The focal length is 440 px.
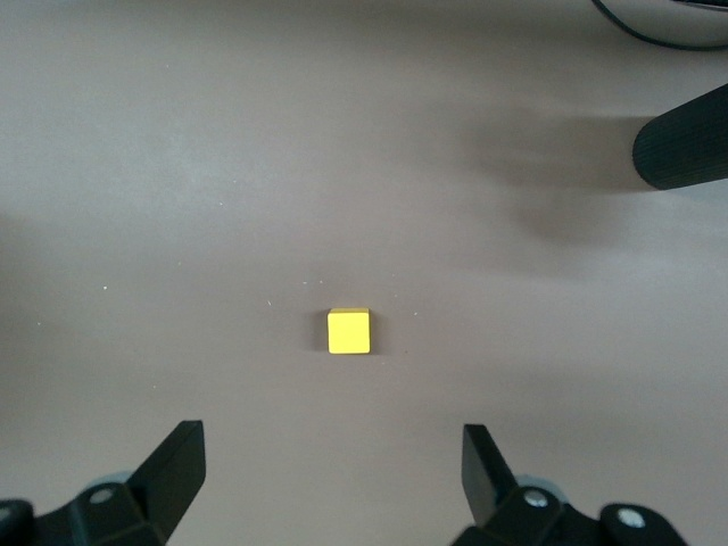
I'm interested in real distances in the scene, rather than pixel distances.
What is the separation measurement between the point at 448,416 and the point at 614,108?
0.46 m

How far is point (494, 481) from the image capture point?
4.50 inches

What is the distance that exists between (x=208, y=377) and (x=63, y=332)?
206mm

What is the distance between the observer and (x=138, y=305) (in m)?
0.59

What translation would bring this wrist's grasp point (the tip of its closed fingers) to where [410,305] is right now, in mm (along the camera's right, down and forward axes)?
(68, -19, 420)

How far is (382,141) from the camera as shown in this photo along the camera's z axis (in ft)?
1.89

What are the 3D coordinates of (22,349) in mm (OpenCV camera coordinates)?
(-467, 102, 591)

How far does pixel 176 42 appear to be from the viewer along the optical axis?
22.48 inches

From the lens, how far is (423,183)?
0.58m

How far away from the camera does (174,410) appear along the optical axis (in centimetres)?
59.3

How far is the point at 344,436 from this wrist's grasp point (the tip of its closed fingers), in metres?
0.46

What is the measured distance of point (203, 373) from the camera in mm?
590

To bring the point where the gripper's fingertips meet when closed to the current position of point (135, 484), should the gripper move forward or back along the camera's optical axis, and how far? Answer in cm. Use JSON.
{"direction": "back", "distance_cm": 5.0}

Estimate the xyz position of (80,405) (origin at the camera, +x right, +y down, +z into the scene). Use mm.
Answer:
(-390, 178, 594)

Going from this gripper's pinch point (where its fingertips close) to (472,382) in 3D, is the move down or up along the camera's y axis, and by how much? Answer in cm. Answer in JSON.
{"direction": "down", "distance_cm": 8.5}

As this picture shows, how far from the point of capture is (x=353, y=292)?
1.916 feet

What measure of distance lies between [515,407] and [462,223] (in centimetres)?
25.7

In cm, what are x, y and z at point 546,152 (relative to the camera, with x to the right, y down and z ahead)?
(23.5, -15.9, 57.3)

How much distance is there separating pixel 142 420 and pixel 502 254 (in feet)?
1.75

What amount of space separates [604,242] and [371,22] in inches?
16.55

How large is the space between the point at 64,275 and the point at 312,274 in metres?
0.33

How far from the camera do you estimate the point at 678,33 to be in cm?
56.5
